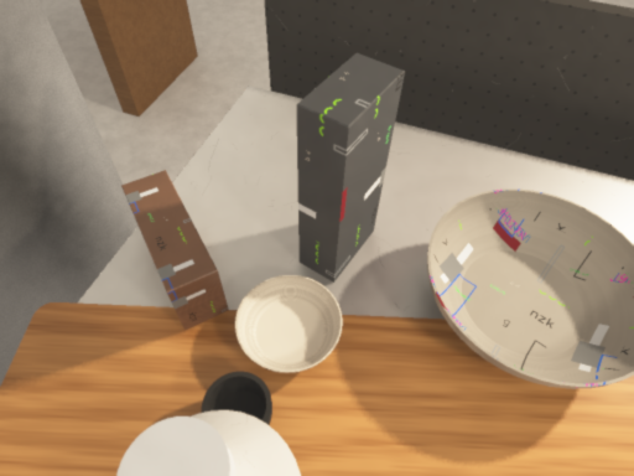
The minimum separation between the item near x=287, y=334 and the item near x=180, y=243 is 14 millimetres.
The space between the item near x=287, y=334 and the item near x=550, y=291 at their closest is 71 millimetres.
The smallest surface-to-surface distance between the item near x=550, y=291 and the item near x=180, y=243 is 157 millimetres.
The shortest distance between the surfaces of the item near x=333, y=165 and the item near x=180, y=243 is 74 millimetres.
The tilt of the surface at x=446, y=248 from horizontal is 45 degrees.
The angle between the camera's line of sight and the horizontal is 53 degrees.
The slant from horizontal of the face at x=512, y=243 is 32 degrees.
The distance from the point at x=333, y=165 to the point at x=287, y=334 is 145 millimetres.
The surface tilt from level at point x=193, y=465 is 0 degrees.
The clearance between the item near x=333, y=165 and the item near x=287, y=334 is 19 millimetres.
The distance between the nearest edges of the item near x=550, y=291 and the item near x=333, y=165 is 53 millimetres.
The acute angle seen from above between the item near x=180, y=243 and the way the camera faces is 31 degrees.
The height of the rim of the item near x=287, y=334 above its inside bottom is 18 millimetres.
